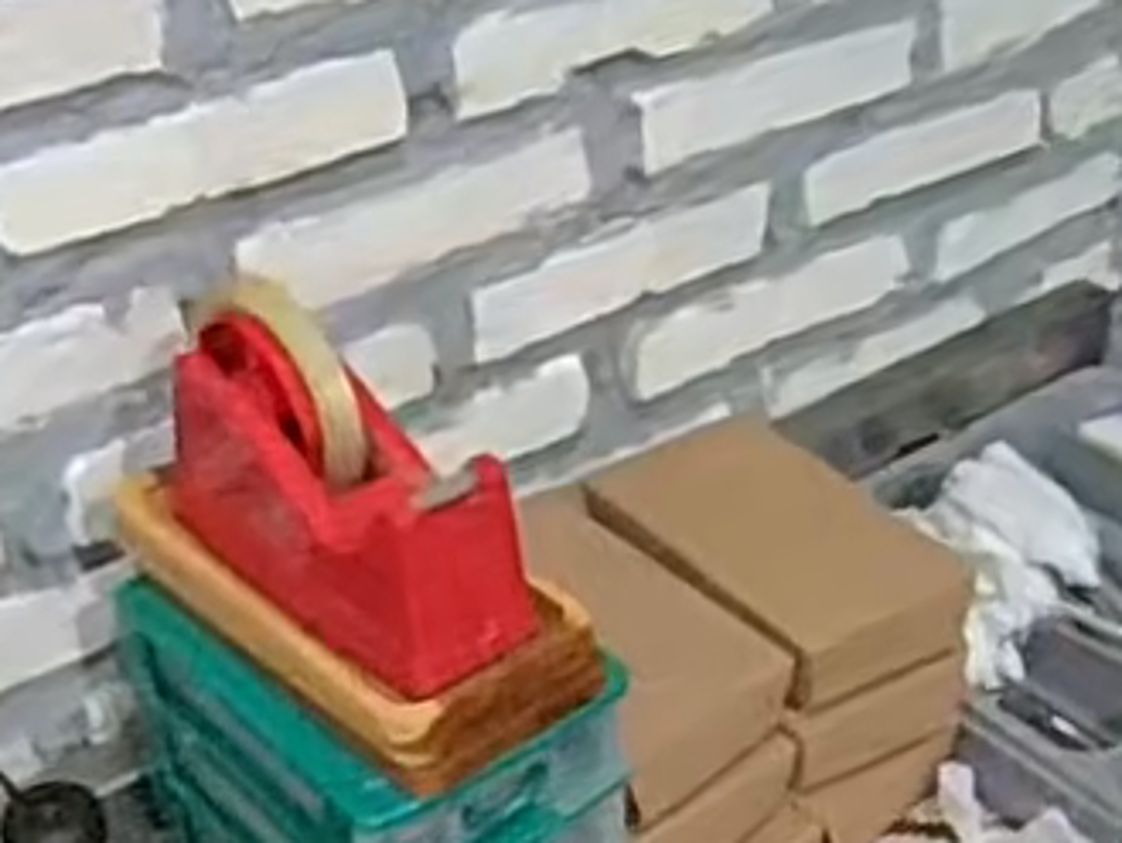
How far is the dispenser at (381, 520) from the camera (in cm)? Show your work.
Edges: (175, 356), (532, 634)
Real span ≈ 17.1 cm
Apparent span = √((532 - 175)² + (634 - 356)²) = 452 px
Focal length ≈ 1930 px
Depth = focal length × real span / apparent span = 1930 × 17.1 / 452 = 73.0 cm
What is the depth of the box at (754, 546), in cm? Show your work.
Edges: (583, 485), (961, 654)
Real span ≈ 21.2 cm
Apparent span = √((961 - 583)² + (654 - 485)²) = 414 px
Depth = focal length × real span / apparent span = 1930 × 21.2 / 414 = 98.8 cm
